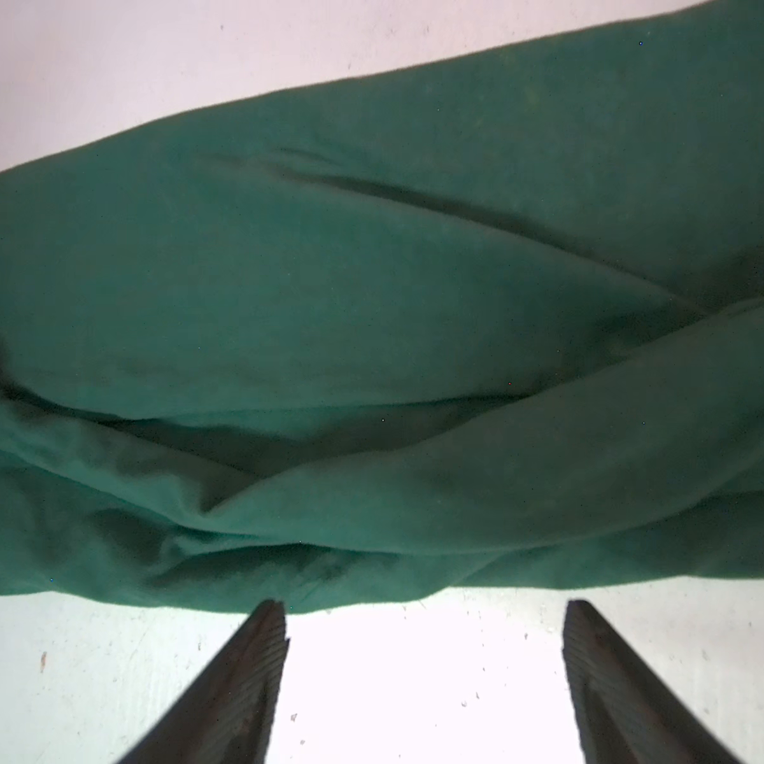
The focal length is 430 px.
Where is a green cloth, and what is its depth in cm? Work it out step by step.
Location: (525, 314)
Endpoints: (398, 71), (423, 595)
Size in the image = sqrt((423 - 398)^2 + (595 - 71)^2) = 525 px
True size ≈ 20.6 cm
Distance from the camera = focal length * true size / size in the image = 430 * 20.6 / 525 = 16.9 cm
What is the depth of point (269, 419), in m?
0.19
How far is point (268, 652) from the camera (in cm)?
8.3
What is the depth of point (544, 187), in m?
0.17
